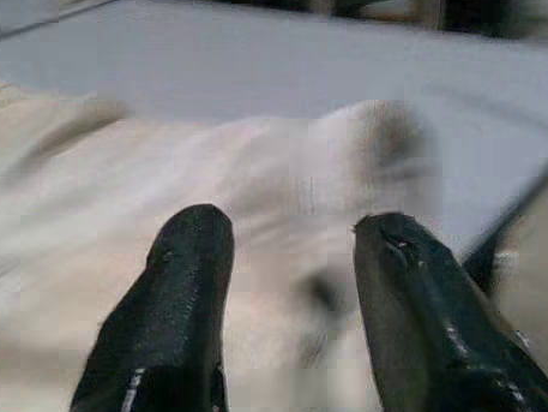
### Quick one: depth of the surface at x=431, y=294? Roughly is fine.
About 7 cm.

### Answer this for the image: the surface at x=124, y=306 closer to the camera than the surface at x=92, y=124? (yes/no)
Yes.

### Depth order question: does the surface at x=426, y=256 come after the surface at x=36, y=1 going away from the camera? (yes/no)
No.

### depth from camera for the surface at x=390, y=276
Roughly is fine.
About 8 cm.

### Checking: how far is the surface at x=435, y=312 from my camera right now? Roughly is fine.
About 7 cm.

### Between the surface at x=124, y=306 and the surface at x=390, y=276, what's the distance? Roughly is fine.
About 4 cm.

